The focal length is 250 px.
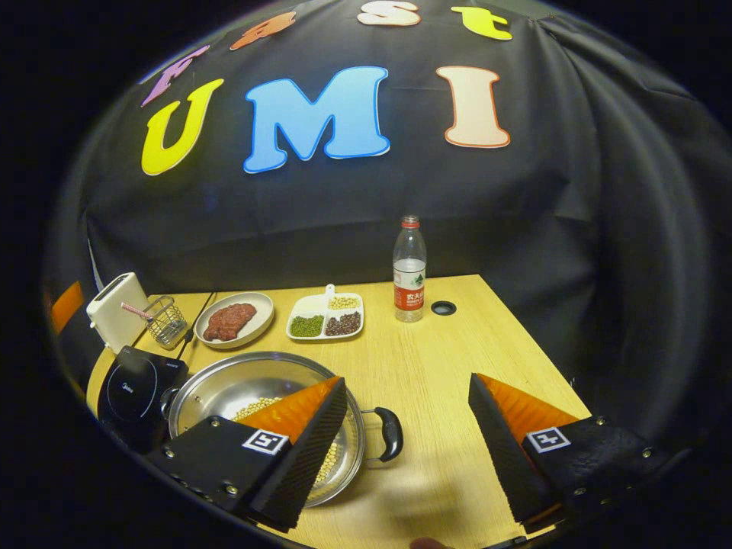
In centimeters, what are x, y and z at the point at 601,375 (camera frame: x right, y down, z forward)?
(65.1, 33.1, 39.2)

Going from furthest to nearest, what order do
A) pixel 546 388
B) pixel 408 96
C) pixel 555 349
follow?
pixel 555 349, pixel 408 96, pixel 546 388

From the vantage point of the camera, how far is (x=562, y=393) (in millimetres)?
237

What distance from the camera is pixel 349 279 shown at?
63.6cm

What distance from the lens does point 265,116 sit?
1.455 ft

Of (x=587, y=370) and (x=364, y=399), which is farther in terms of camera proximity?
(x=587, y=370)

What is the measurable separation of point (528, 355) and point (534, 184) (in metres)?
0.480

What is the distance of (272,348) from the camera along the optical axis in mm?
442

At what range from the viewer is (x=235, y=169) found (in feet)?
1.642

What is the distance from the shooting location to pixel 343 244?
0.591m

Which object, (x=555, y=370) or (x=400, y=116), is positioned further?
(x=400, y=116)

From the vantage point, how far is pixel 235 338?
17.97 inches

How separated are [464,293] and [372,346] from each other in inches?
10.89

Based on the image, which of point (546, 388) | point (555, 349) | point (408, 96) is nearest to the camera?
point (546, 388)

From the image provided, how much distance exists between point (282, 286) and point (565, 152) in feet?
2.882

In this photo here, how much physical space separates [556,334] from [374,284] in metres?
0.579

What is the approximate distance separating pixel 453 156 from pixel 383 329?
46.3cm

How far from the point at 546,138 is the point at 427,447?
30.95 inches

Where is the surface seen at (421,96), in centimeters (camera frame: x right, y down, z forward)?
(10.4, -47.7, 42.1)

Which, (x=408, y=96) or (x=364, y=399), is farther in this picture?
(x=408, y=96)

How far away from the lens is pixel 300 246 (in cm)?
59.4

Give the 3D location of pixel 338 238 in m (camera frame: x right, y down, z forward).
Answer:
(-0.069, -0.098, 0.584)

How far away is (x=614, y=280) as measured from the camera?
37.1cm
